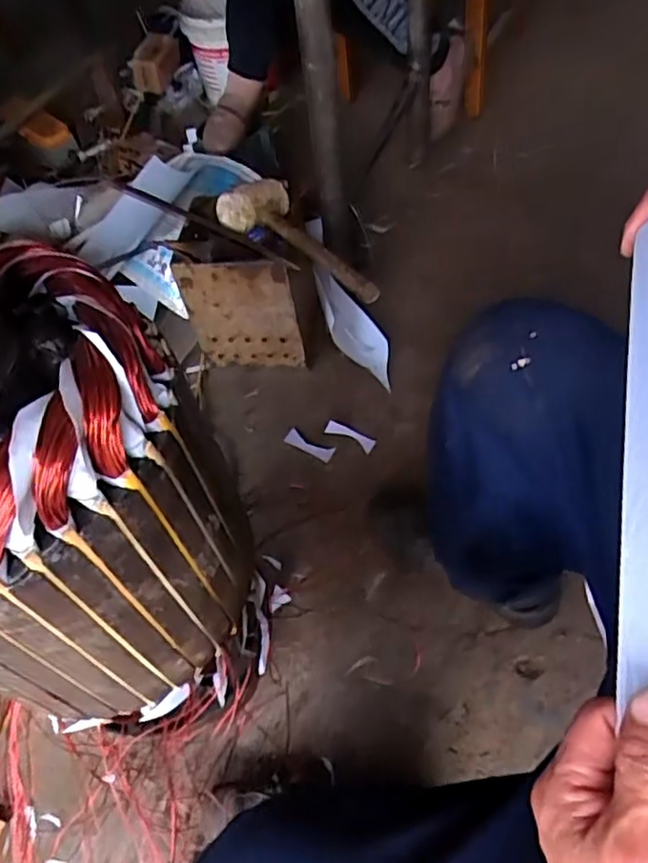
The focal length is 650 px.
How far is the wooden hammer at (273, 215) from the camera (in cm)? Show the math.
Opposite edges: (216, 201), (380, 291)
True span across the line of sight: about 29.3 cm
Span in the image = sqrt((380 - 216)^2 + (291 - 201)^2) = 187 px
Distance from the camera = focal length * true span / span in the image = 650 * 29.3 / 187 = 101.8 cm
